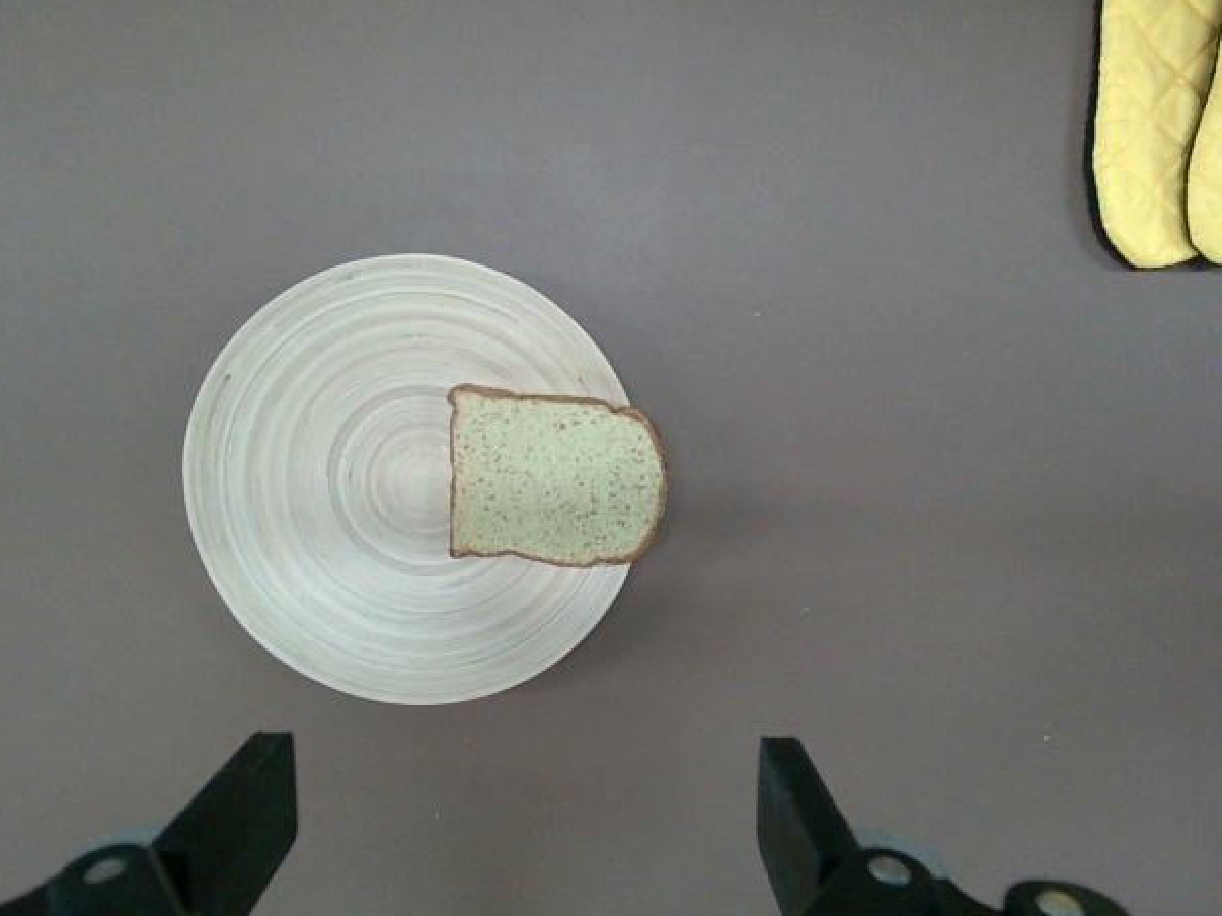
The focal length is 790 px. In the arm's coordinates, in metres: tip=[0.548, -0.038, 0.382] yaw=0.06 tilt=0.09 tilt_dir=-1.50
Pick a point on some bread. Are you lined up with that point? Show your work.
Bread: pixel (558, 475)
Where the gripper would land: (563, 458)
Error right in the picture ~ -0.004 m
Error up in the picture ~ -0.011 m
Picture right, in the arm's axes = (cos(yaw), sin(yaw)) = (cos(0.06), sin(0.06)) = (0.998, 0.060)
Picture up, in the arm's axes = (-sin(yaw), cos(yaw)) = (-0.060, 0.998)
Move = error right * picture right + error up * picture up = -0.004 * (0.998, 0.060) + (-0.011) * (-0.060, 0.998) = (-0.003, -0.011) m
Target = tip + move = (0.548, -0.038) + (-0.003, -0.011) = (0.545, -0.049) m
Distance to move = sqrt((-0.003)**2 + (-0.011)**2) = 0.011 m
Lined up (within 0.02 m)? 0.011 < 0.02, so yes
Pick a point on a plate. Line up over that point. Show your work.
Plate: pixel (315, 461)
Where the gripper would land: (563, 458)
Error right in the picture ~ -0.170 m
Error up in the picture ~ -0.004 m
Picture right, in the arm's axes = (cos(yaw), sin(yaw)) = (cos(0.06), sin(0.06)) = (0.998, 0.060)
Picture up, in the arm's axes = (-sin(yaw), cos(yaw)) = (-0.060, 0.998)
Move = error right * picture right + error up * picture up = -0.170 * (0.998, 0.060) + (-0.004) * (-0.060, 0.998) = (-0.169, -0.014) m
Target = tip + move = (0.548, -0.038) + (-0.169, -0.014) = (0.379, -0.052) m
Distance to move = sqrt((-0.169)**2 + (-0.014)**2) = 0.170 m
Already lined up (within 0.02 m)? 0.170 >= 0.02, so no
